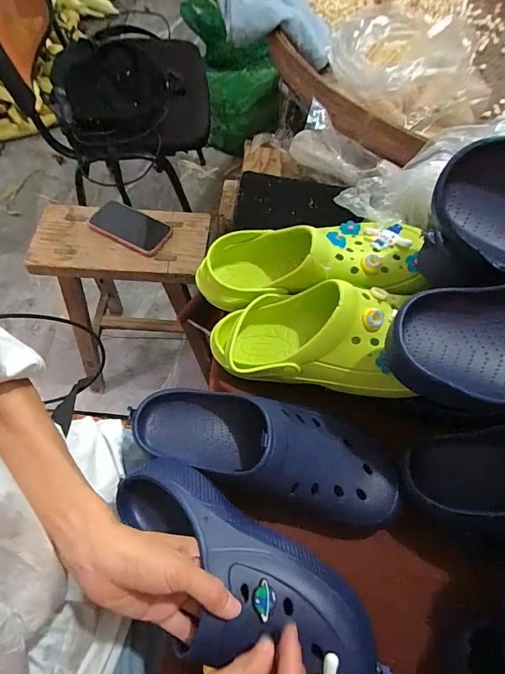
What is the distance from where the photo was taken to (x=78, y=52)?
122.8cm

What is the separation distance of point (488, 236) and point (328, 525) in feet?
1.028

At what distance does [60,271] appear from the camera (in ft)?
2.558

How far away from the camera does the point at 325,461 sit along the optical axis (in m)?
0.384

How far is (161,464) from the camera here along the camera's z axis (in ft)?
1.275

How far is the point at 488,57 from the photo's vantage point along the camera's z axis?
0.835 meters

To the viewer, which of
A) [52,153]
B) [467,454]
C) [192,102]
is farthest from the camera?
[52,153]

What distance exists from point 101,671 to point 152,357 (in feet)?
3.011

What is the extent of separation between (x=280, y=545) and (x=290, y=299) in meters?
0.272

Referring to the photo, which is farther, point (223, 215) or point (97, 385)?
point (97, 385)

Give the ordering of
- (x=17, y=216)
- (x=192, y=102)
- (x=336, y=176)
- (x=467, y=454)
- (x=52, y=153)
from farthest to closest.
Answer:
(x=52, y=153) → (x=17, y=216) → (x=192, y=102) → (x=336, y=176) → (x=467, y=454)

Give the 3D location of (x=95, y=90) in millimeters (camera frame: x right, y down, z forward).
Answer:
(-480, -740, 1233)

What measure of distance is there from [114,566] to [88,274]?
0.637 m

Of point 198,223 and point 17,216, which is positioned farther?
point 17,216

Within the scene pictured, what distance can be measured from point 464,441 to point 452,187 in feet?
0.795

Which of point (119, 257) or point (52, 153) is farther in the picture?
point (52, 153)

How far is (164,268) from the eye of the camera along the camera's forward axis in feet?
2.501

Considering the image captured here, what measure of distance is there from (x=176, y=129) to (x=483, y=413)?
1057mm

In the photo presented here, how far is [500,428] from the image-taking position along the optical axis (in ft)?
1.242

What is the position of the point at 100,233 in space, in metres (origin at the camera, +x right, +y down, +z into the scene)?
(-0.312, -0.207, 0.807)

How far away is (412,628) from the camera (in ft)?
1.243

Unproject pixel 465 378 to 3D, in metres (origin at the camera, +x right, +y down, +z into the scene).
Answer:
(0.172, 0.035, 0.320)

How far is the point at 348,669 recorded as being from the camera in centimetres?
28.8
